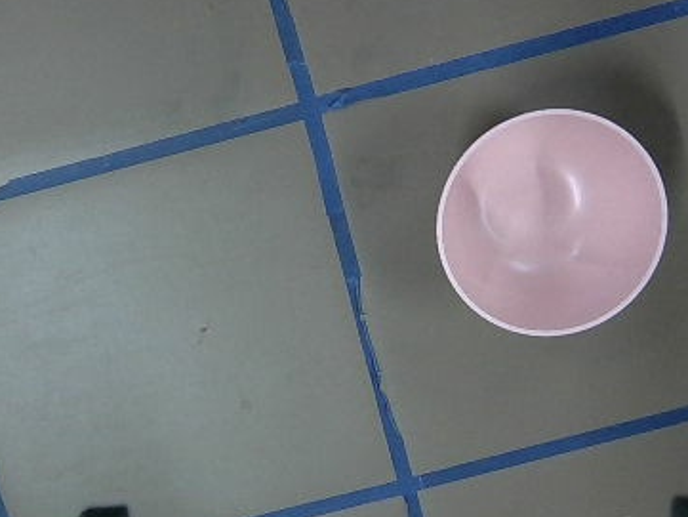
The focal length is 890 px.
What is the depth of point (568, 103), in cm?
50.2
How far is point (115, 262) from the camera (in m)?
0.511
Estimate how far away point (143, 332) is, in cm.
52.0
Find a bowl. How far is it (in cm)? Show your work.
Location: (551, 218)
Edges: (437, 222), (666, 222)
Size in pixels = 666 − 437 = 229 px
Physical size ≈ 11.8 cm
Depth = focal length × physical size / size in pixels = 890 × 11.8 / 229 = 45.9 cm
